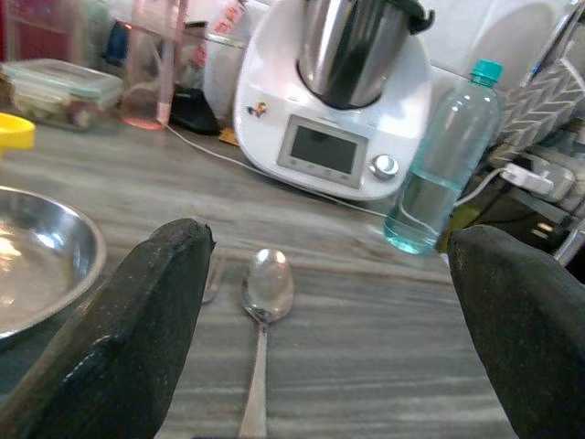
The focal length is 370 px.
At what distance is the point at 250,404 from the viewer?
0.194 metres

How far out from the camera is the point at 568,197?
604 millimetres

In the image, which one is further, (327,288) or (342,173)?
(342,173)

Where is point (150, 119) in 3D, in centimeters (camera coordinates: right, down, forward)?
(-23.3, -15.4, 59.4)

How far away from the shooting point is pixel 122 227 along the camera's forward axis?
12.32 inches

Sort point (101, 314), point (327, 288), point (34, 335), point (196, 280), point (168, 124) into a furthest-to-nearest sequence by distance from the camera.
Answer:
point (168, 124)
point (327, 288)
point (34, 335)
point (196, 280)
point (101, 314)

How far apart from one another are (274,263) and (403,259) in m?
0.225

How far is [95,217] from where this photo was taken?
314 mm

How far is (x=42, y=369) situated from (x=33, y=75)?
50.9cm

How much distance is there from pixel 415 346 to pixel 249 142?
1.141 ft

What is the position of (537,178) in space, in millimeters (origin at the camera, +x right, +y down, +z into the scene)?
(409, -58, 608)

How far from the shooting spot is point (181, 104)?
0.634 m

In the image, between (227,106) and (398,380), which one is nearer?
(398,380)

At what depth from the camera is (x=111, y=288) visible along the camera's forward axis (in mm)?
65

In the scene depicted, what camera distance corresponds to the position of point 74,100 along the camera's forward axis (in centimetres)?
45.3

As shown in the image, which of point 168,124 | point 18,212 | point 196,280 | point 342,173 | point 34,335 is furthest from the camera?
point 168,124

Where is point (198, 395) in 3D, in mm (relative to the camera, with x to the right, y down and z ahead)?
(-50, 97, 193)

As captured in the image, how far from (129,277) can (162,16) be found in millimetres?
583

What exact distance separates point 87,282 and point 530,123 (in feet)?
2.465

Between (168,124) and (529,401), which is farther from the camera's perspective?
(168,124)

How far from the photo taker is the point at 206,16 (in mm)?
665

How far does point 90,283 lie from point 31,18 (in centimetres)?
54.3

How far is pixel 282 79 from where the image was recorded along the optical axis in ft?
1.856
